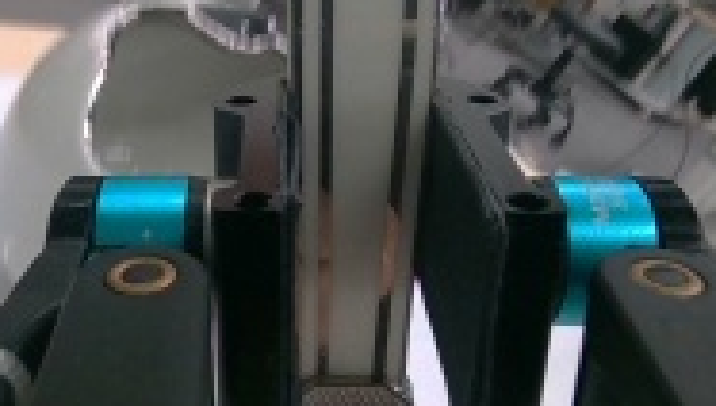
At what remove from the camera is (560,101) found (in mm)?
3602

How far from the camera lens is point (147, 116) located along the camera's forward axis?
0.286 meters

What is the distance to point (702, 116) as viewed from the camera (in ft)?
14.263

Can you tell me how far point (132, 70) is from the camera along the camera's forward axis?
265mm

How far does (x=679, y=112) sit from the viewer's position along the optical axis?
4358 millimetres

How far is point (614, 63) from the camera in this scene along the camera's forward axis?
420.5cm

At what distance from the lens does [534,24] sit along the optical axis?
407.8 centimetres
